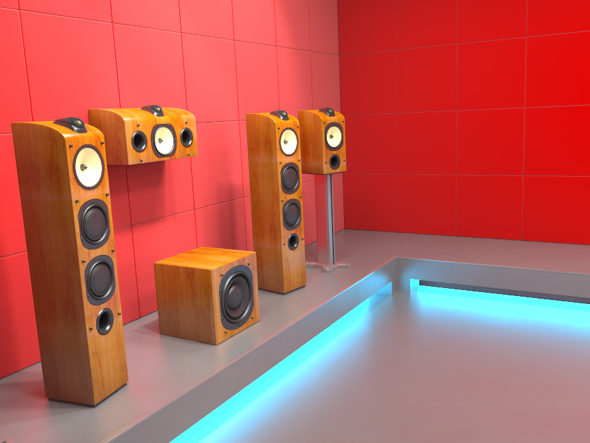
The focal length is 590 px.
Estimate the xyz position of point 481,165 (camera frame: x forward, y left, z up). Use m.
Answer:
(4.52, -1.44, 0.43)

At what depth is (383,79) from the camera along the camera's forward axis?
4795mm

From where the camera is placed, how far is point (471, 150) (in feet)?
14.9

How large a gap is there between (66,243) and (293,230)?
1559 millimetres

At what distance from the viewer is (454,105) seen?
455cm

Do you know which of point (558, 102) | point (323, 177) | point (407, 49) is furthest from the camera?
point (407, 49)

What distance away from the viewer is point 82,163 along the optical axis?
2103 millimetres

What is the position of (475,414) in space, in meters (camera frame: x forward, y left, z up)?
(2.47, -0.76, -0.81)

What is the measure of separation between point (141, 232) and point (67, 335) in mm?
1017

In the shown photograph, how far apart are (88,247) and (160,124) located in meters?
1.01

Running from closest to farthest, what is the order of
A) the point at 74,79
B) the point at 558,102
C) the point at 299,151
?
the point at 74,79, the point at 299,151, the point at 558,102

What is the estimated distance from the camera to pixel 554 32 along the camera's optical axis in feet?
13.5

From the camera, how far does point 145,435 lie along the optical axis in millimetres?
2072

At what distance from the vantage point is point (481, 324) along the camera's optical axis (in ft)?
11.4

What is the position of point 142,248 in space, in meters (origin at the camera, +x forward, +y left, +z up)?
(3.10, 0.80, -0.14)

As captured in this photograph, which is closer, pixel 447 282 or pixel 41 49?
pixel 41 49

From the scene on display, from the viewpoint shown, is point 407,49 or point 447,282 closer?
point 447,282

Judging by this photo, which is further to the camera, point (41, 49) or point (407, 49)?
point (407, 49)

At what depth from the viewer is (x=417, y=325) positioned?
3516 mm

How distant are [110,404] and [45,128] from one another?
102cm

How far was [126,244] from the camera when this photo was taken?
3.00 metres

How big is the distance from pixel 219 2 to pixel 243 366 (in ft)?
7.20

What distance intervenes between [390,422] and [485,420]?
39cm
